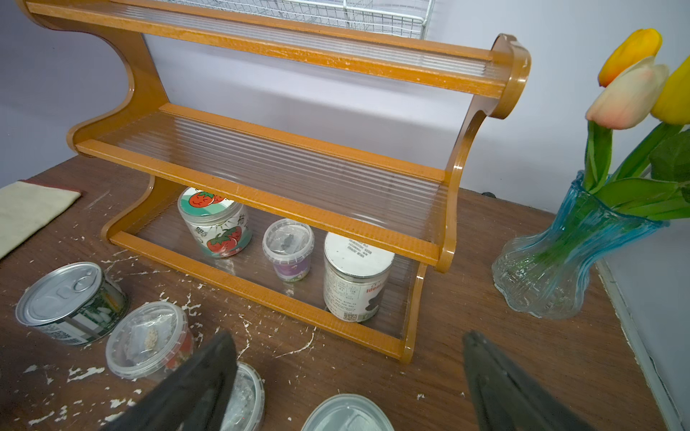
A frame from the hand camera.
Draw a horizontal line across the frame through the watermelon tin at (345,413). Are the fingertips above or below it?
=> above
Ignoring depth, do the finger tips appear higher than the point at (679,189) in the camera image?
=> no
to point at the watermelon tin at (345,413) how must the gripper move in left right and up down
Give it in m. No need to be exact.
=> left: 0.00 m, then down: 0.12 m
